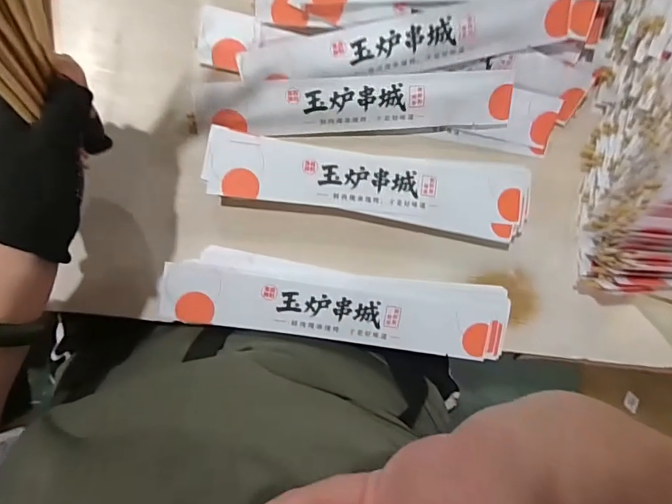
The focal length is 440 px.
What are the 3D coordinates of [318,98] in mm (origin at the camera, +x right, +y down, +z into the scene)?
(-16, -131, 375)

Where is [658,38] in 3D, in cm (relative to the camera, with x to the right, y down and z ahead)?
(25.9, -17.2, 35.8)

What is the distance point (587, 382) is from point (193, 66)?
107.6cm

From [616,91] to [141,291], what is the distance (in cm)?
46.8

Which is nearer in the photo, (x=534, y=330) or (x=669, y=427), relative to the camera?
(x=534, y=330)

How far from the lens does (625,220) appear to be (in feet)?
1.223

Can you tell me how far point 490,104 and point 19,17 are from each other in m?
0.351

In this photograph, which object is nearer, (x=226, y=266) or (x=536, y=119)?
(x=226, y=266)

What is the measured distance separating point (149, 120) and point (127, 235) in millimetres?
102

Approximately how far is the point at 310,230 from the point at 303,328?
0.285 feet

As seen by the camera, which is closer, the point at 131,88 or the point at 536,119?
the point at 131,88

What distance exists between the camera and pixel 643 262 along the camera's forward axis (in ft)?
1.279

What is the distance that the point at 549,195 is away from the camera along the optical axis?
0.424m

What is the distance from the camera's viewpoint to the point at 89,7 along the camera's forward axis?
356 mm

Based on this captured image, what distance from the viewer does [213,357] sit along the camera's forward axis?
343 millimetres

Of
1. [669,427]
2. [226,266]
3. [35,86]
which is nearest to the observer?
[35,86]

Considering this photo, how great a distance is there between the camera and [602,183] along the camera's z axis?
413 mm

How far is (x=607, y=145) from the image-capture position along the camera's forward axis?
41.2 centimetres

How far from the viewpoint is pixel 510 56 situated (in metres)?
0.383

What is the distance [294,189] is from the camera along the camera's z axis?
375mm

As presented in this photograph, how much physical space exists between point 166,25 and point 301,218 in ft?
0.668

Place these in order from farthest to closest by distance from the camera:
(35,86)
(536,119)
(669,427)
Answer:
(669,427), (536,119), (35,86)

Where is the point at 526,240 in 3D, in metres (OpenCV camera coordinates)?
(0.184, -0.011, 0.429)
